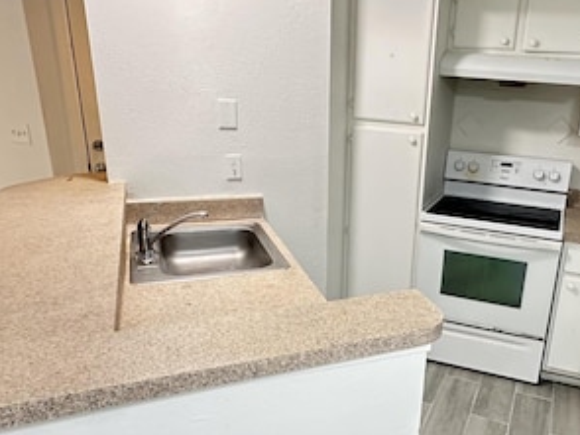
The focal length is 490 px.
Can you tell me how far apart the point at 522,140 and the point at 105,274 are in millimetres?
2336

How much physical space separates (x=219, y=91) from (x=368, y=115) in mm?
765

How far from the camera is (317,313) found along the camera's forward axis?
105 centimetres

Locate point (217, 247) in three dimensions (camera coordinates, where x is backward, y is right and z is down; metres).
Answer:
(-2.26, -0.28, 0.14)

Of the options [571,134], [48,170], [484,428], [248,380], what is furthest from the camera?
[48,170]

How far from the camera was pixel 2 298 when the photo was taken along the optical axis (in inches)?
48.6

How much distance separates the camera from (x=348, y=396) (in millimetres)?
1006

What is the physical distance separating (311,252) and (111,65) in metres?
1.20

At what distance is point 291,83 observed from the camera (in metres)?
2.35

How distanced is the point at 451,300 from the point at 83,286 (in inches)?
72.8

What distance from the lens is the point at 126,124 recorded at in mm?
2241

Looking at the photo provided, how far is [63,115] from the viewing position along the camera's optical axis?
3283mm

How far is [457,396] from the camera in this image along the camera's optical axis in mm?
2345

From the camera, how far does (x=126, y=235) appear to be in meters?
2.01

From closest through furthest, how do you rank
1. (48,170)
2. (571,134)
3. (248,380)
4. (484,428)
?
(248,380), (484,428), (571,134), (48,170)

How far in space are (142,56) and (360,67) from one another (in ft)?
3.31

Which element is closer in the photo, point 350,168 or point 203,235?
point 203,235

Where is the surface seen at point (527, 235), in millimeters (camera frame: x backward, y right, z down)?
(-2210, 1160, 87)

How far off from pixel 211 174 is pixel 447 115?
53.8 inches

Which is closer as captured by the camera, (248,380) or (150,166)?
(248,380)

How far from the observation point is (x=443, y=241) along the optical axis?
2.48 metres

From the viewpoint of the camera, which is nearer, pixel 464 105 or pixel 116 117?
pixel 116 117

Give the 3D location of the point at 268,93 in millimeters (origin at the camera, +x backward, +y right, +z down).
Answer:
(-2336, -63, -547)
